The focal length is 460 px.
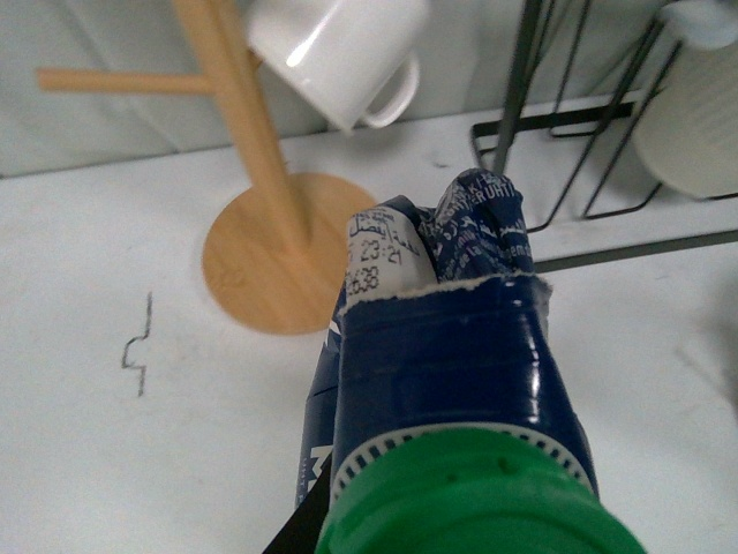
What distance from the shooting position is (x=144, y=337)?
0.968 ft

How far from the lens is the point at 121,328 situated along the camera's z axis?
11.80 inches

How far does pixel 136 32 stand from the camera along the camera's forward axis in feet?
0.836

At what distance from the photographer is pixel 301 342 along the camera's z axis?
0.933 feet

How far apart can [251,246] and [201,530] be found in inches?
6.62

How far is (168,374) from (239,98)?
17.3 centimetres

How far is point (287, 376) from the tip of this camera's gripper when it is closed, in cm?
18.5

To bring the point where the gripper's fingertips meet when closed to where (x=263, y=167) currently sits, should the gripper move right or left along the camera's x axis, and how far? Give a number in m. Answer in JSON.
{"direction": "left", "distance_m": 0.062}

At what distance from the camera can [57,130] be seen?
32.4cm

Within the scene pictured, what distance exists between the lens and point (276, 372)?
27.7cm

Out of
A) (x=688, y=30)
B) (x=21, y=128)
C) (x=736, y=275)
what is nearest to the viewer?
(x=688, y=30)

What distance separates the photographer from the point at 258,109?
204mm

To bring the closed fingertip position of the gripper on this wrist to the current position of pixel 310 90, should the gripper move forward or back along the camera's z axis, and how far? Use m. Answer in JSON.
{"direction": "forward", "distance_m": 0.090}

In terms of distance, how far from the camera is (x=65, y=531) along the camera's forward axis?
0.793ft

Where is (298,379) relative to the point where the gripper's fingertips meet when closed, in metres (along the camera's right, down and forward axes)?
(-0.051, 0.035, 0.171)

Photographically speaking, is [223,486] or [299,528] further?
[223,486]

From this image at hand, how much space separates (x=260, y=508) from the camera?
24.0cm

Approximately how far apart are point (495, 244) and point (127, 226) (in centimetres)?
34.5

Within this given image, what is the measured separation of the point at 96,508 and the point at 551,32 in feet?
1.244

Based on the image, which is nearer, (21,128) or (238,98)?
(238,98)

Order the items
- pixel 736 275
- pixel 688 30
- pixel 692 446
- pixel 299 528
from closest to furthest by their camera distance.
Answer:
pixel 299 528
pixel 688 30
pixel 692 446
pixel 736 275

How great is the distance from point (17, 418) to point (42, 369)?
3.1 cm

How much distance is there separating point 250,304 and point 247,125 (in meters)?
0.118

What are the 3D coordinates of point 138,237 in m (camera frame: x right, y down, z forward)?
(-0.169, -0.035, 0.336)

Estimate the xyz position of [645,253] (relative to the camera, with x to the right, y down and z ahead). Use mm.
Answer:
(180, -20, 297)

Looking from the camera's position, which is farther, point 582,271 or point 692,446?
point 582,271

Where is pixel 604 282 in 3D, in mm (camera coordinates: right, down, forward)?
(150, -1, 291)
